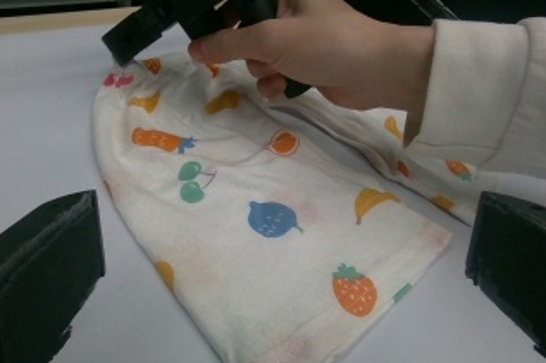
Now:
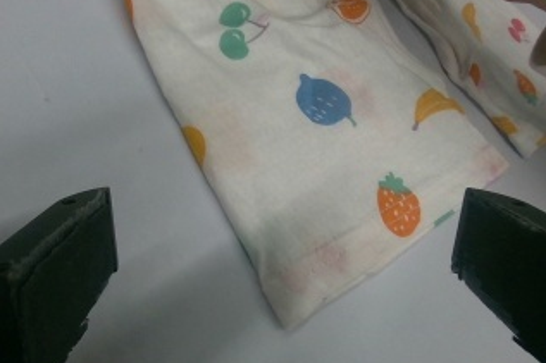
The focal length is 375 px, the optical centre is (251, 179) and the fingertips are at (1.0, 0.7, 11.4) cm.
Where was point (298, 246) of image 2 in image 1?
[263, 341]
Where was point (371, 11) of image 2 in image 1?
[300, 143]
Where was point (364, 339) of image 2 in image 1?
out of view
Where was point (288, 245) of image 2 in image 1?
[253, 341]
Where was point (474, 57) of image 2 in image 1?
[397, 156]
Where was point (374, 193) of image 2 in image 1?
[329, 284]
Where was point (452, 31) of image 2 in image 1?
[374, 141]
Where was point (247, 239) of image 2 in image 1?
[216, 344]
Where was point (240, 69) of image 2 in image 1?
[198, 209]
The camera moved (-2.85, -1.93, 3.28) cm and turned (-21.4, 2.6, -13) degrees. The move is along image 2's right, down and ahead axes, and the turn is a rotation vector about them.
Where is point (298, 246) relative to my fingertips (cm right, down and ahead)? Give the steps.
Same point in image 1: (263, 341)
Lens distortion: small
With the camera's turn undone = (263, 341) rotated by (21.4, -2.6, 13) degrees = (227, 190)
Disparity in x = 227 - 298 = -71 px
Pixels from centre = 227 - 251 = -24 px
Depth = (focal length * move right - pixels from centre * move ahead) / disparity = (375 * (-2.85) - (-24) * 3.28) / (-71) = (-1068.75 - (-78.72)) / (-71) = -990.03 / (-71) = 13.9 cm
Right of the camera = (x - centre x) * depth / focal length = (298 - 251) * 13.9 / 375 = 1.7 cm
Down from the camera = (y - centre y) * depth / focal length = (246 - 179) * 13.9 / 375 = 2.5 cm
Offset = (right, down, depth) - fingertips = (1.7, 2.5, 13.9) - (1.0, 0.7, 11.4) = (0.7, 1.8, 2.5) cm
Is that point where the fingertips would close? no
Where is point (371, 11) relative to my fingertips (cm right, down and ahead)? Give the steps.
Same point in image 1: (300, 143)
Lens distortion: small
With the camera's turn undone = (300, 143) rotated by (21.4, -2.6, 13) degrees = (312, 3)
Disparity in x = 312 - 371 = -59 px
Pixels from centre = 312 - 251 = 61 px
Depth = (focal length * move right - pixels from centre * move ahead) / disparity = (375 * (-2.85) - 61 * 3.28) / (-59) = (-1068.75 - 200.08) / (-59) = -1268.83 / (-59) = 21.5 cm
Right of the camera = (x - centre x) * depth / focal length = (371 - 251) * 21.5 / 375 = 6.9 cm
Down from the camera = (y - centre y) * depth / focal length = (11 - 179) * 21.5 / 375 = -9.6 cm
Offset = (right, down, depth) - fingertips = (6.9, -9.6, 21.5) - (1.0, 0.7, 11.4) = (5.9, -10.3, 10.1) cm
Is that point where the fingertips would close? no
